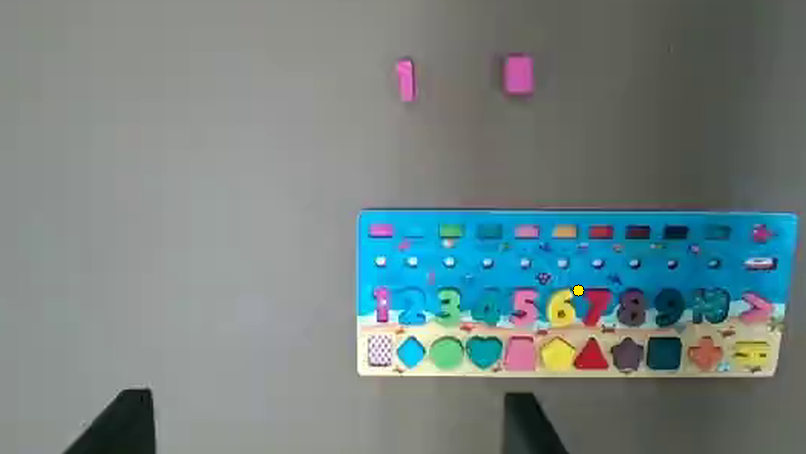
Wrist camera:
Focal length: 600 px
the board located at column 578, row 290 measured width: 7.1 inches
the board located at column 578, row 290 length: 17.8 inches
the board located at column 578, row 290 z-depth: 24.3 inches
